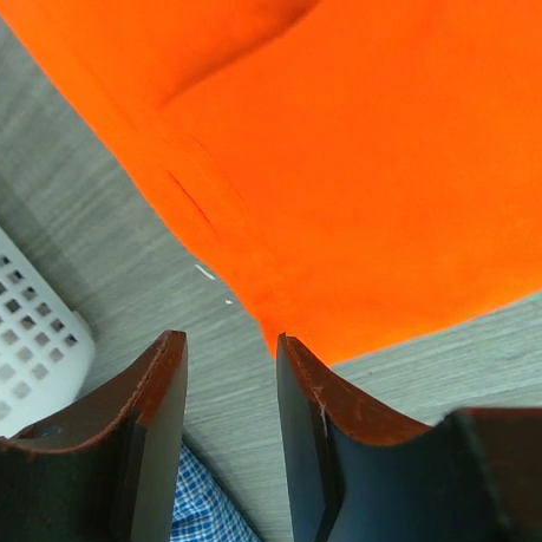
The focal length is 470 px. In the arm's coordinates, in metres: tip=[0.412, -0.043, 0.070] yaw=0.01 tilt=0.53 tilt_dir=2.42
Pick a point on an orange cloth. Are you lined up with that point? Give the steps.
Orange cloth: at (387, 170)
Spot straight below the gripper: (278, 276)
Gap right in the picture ≈ 0.035 m
Gap up in the picture ≈ 0.048 m
Picture right, in the arm's axes = (cos(yaw), sin(yaw)) = (cos(0.01), sin(0.01)) = (1.000, 0.010)
Picture up, in the arm's axes = (-sin(yaw), cos(yaw)) = (-0.010, 1.000)
Move = gap right * picture right + gap up * picture up = 0.035 * (1.000, 0.010) + 0.048 * (-0.010, 1.000) = (0.035, 0.048) m
New position = tip + move = (0.412, -0.043) + (0.035, 0.048) = (0.447, 0.005) m
Length of the move = sqrt(0.035^2 + 0.048^2) = 0.059 m
Lined up (within 0.02 m)? 0.059 >= 0.02, so no
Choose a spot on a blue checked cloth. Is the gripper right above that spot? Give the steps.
Blue checked cloth: at (211, 536)
Spot straight below the gripper: (278, 276)
Gap right in the picture ≈ -0.026 m
Gap up in the picture ≈ -0.168 m
Picture right, in the arm's axes = (cos(yaw), sin(yaw)) = (cos(0.01), sin(0.01)) = (1.000, 0.010)
Picture up, in the arm's axes = (-sin(yaw), cos(yaw)) = (-0.010, 1.000)
Move = gap right * picture right + gap up * picture up = -0.026 * (1.000, 0.010) + (-0.168) * (-0.010, 1.000) = (-0.024, -0.168) m
New position = tip + move = (0.412, -0.043) + (-0.024, -0.168) = (0.388, -0.211) m
Length of the move = sqrt((-0.024)^2 + (-0.168)^2) = 0.170 m
Lined up (within 0.02 m)? 0.170 >= 0.02, so no
